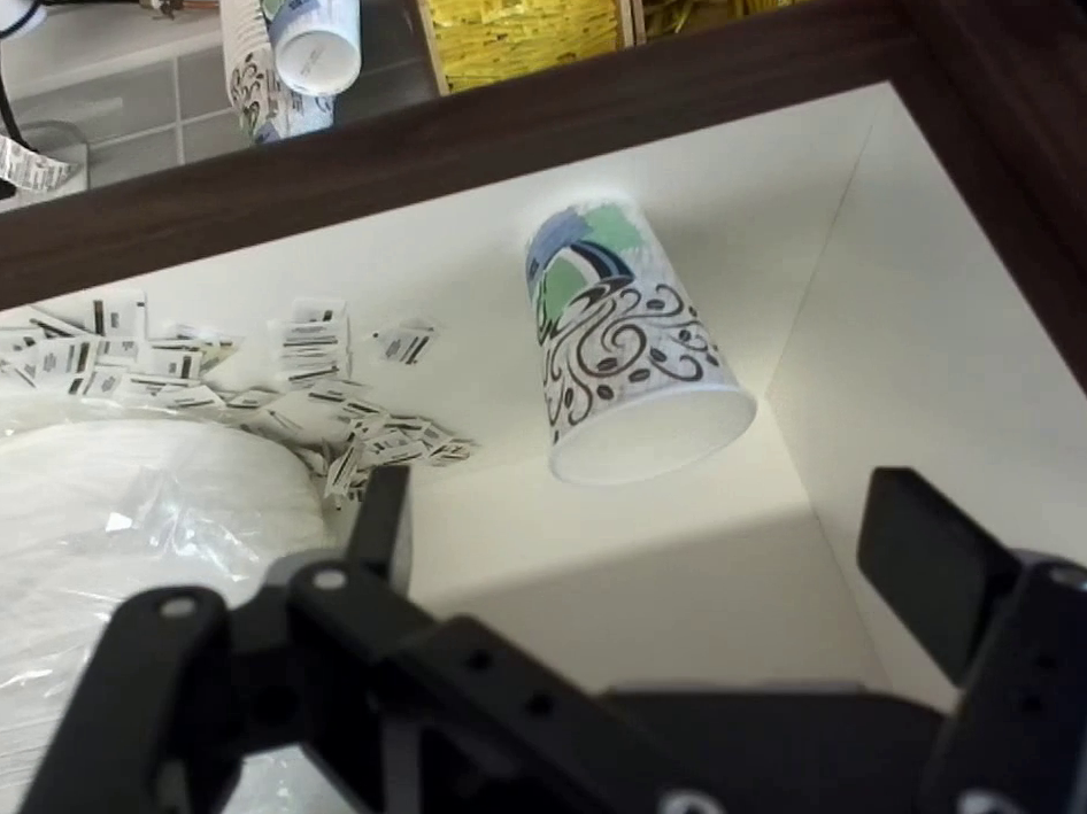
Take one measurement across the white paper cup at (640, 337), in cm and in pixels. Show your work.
Physical span ≈ 12.3 cm
Endpoints: (623, 203), (658, 474)
Span in pixels = √((658 - 623)² + (474 - 203)²) = 273 px
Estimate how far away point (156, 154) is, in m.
0.84
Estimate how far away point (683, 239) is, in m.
0.43
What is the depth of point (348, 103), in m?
0.83
